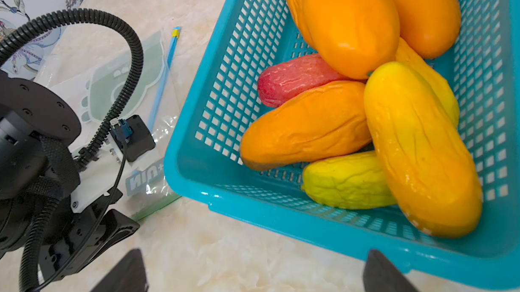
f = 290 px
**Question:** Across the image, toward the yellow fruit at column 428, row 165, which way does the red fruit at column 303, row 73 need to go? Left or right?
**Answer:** right

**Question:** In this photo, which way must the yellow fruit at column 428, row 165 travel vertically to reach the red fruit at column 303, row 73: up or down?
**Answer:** up

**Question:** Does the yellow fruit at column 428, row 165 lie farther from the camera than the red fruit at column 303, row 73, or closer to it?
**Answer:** closer

